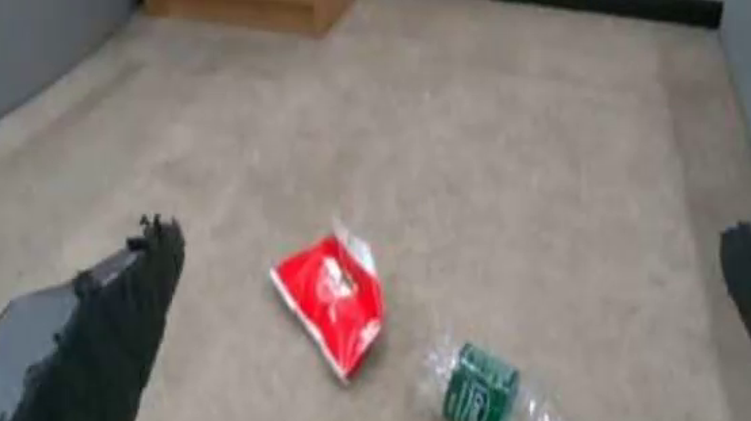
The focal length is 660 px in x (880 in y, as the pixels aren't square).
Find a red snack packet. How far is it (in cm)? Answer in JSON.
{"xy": [330, 284], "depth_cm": 71.4}
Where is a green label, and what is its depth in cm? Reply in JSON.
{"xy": [479, 397], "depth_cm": 59.2}
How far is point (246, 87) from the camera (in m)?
1.159
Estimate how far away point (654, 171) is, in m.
0.998
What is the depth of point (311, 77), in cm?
119.6
